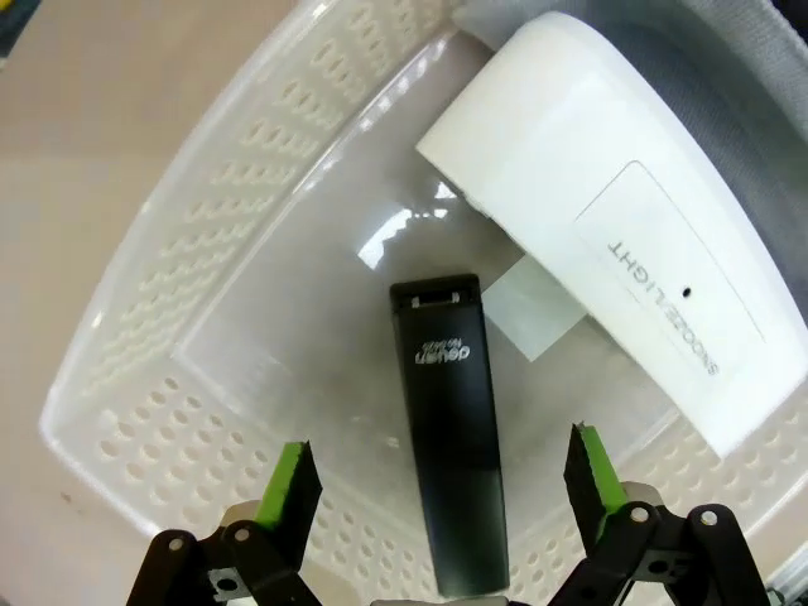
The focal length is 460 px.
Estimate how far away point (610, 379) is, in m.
0.184
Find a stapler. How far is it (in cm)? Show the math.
Position in the image: (453, 443)
Opposite edges: (412, 442), (496, 432)
Span in the image = √((496 - 412)² + (442 - 432)²) = 85 px
Actual span ≈ 3.0 cm
Distance from the camera = focal length · actual span / span in the image = 460 · 3.0 / 85 = 16.2 cm
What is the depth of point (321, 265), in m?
0.172
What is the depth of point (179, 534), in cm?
9.0
